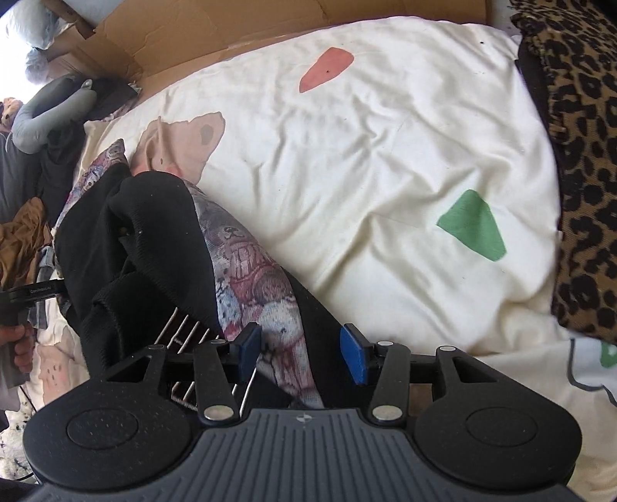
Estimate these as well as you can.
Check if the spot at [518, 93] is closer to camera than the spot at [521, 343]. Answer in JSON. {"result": false}
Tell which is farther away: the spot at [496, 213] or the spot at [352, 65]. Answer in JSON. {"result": "spot at [352, 65]"}
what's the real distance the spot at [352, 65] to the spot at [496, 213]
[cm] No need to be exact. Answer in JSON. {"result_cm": 22}
